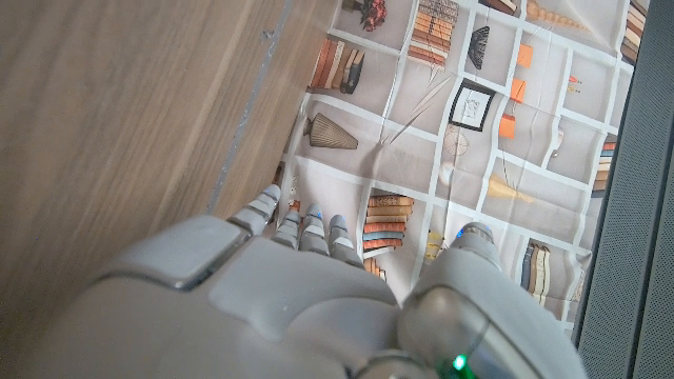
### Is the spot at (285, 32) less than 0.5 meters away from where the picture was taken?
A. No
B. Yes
B.

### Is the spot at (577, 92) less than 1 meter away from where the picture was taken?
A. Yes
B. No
A.

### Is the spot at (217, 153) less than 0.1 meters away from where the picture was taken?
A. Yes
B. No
B.

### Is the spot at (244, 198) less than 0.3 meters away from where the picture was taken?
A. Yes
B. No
B.

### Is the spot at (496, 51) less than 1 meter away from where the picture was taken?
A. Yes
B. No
A.

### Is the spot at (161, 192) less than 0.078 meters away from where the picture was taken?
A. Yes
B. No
B.

